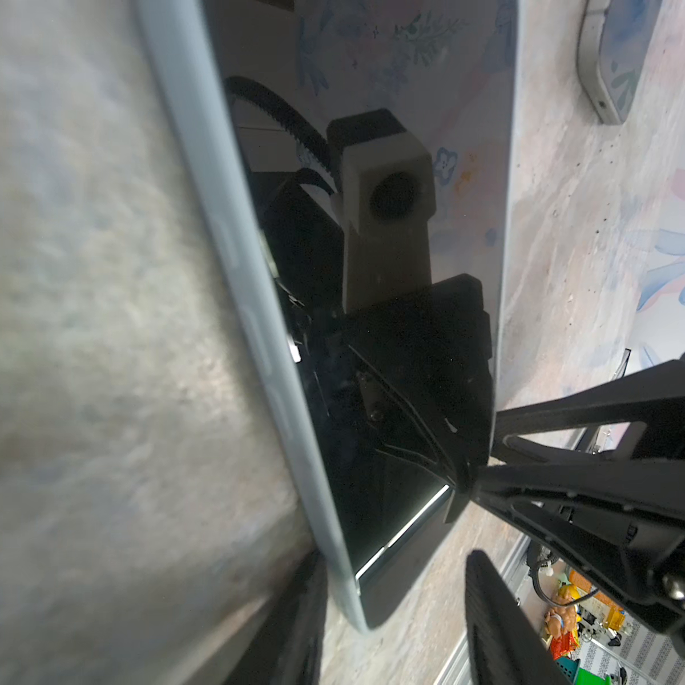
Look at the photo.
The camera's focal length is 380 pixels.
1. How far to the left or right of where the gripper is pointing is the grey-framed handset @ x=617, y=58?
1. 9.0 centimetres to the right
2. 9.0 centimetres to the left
1
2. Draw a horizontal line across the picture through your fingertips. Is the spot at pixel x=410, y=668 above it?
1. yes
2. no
2
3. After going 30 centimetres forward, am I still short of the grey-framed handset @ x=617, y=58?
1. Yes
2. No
2
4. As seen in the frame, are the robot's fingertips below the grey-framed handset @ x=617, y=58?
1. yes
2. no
1
